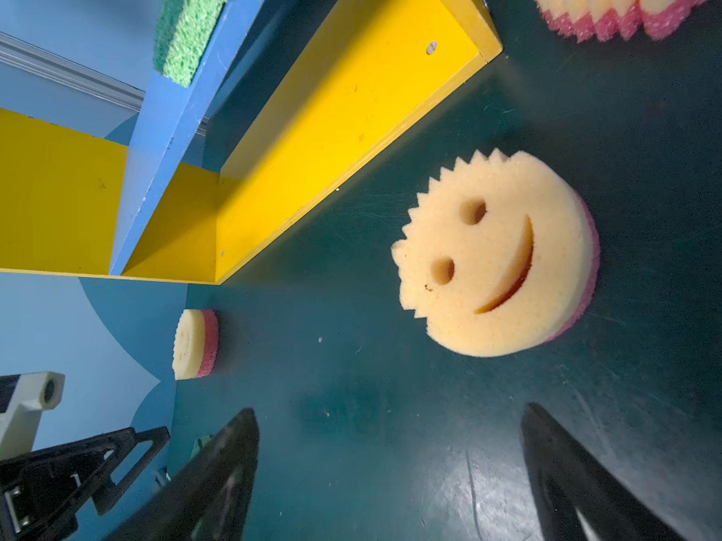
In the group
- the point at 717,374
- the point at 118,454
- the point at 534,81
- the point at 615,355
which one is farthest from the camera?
the point at 118,454

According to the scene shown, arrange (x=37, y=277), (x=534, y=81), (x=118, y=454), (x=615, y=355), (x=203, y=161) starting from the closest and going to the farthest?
(x=615, y=355) < (x=534, y=81) < (x=118, y=454) < (x=37, y=277) < (x=203, y=161)

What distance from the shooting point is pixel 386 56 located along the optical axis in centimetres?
25.8

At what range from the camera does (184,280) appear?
49.3 cm

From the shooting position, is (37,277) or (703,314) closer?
(703,314)

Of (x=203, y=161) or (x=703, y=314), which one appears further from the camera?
(x=203, y=161)

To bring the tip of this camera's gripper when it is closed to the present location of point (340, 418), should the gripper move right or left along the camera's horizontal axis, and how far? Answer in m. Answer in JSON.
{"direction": "left", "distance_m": 0.022}

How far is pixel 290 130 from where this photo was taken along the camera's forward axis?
1.250 feet

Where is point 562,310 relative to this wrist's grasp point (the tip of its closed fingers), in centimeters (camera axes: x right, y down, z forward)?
(7.9, -2.7, 2.6)

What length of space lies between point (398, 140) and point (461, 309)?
0.527ft

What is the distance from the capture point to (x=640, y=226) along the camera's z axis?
133 millimetres

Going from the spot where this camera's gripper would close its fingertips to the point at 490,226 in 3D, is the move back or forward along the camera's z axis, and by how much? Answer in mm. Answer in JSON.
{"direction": "forward", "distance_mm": 51}

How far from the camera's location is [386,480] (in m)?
0.235

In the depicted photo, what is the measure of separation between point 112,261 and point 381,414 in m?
0.406

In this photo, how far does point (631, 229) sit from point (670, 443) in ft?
0.286

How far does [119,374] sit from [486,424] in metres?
0.736

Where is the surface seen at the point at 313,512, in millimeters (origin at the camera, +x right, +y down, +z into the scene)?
(-40, 203, 295)

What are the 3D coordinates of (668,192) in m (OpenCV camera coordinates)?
(0.140, -0.033, 0.126)

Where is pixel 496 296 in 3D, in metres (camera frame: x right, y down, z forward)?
(0.067, 0.011, 0.146)

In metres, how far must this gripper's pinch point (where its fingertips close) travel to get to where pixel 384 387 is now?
0.153

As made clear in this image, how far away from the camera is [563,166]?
6.23 inches

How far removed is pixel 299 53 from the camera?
414 mm

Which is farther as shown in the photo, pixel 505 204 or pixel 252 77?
pixel 252 77

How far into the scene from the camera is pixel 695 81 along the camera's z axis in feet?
0.393

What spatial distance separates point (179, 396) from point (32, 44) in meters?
0.659

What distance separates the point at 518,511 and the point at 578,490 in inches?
5.01

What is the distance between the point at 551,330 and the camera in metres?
0.130
